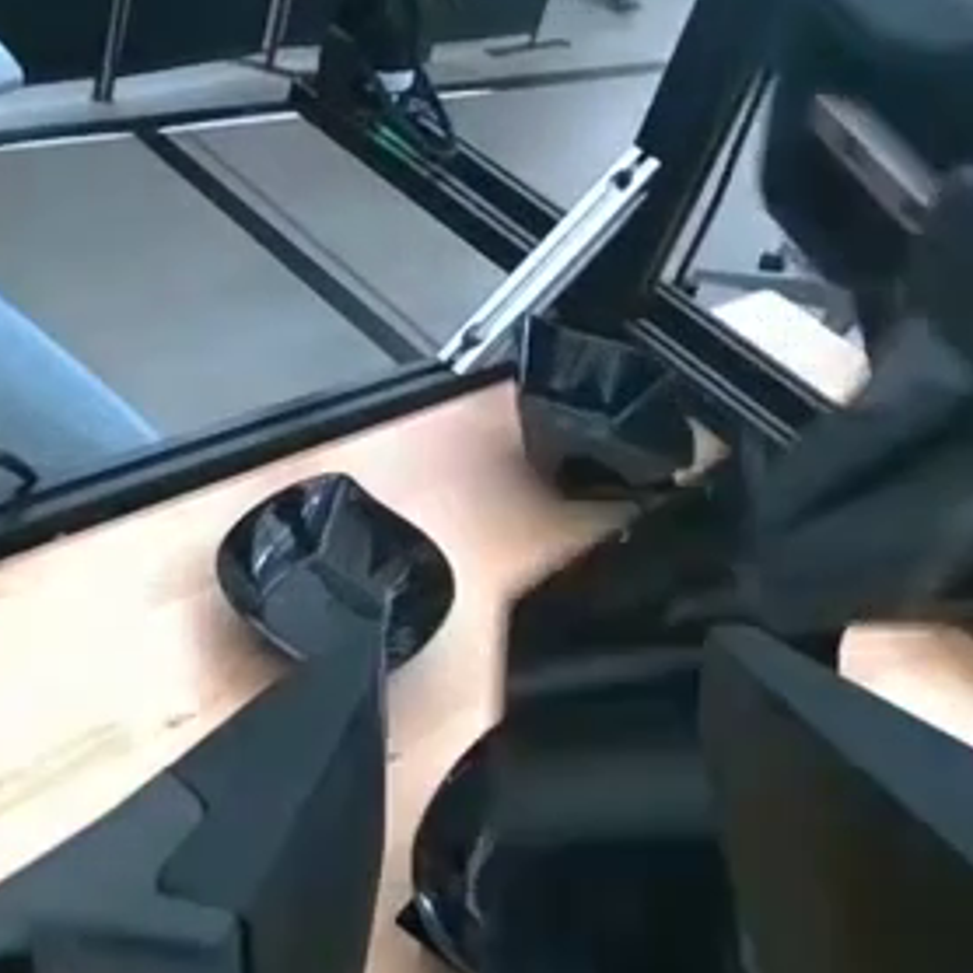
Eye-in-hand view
the round glossy black plate near [327, 565] measured width: 88 mm
